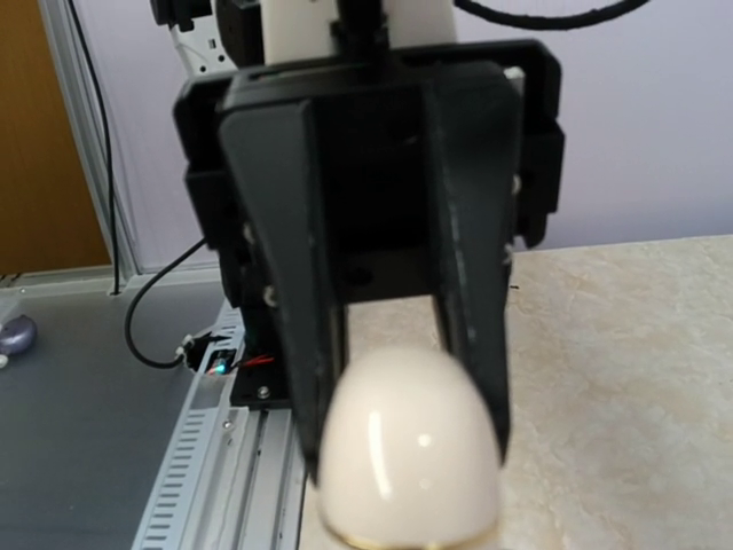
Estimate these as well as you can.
Operator: Estimate the camera's range to the spot at x=585, y=206.
Robot: 78.0 centimeters.
Operator: How much further from the camera does the spot at x=647, y=361 appear to be than the case at x=411, y=448?
Robot: 47.2 centimeters.
Operator: Is it more than 98 centimeters from the camera to the spot at x=229, y=439?
Robot: No.
